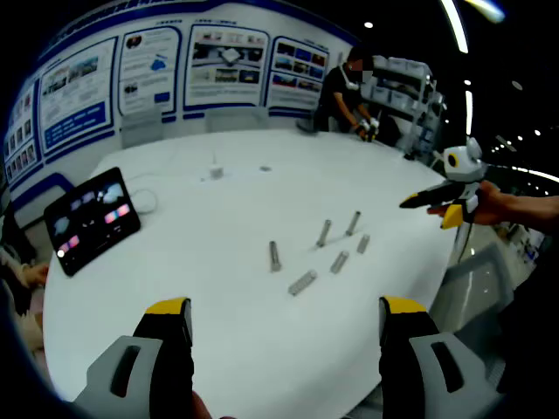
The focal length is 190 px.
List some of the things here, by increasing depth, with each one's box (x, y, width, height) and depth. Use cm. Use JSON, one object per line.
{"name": "metal bolt", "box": [288, 270, 29, 26], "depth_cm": 28.1}
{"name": "metal bolt", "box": [269, 241, 12, 30], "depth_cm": 29.3}
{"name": "metal bolt", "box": [330, 251, 19, 23], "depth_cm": 31.5}
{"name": "metal bolt", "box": [357, 234, 13, 20], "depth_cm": 36.3}
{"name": "gray chair", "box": [205, 107, 64, 26], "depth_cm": 96.7}
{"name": "gray chair", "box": [121, 108, 42, 40], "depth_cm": 121.7}
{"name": "wall poster", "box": [266, 37, 62, 74], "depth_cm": 194.8}

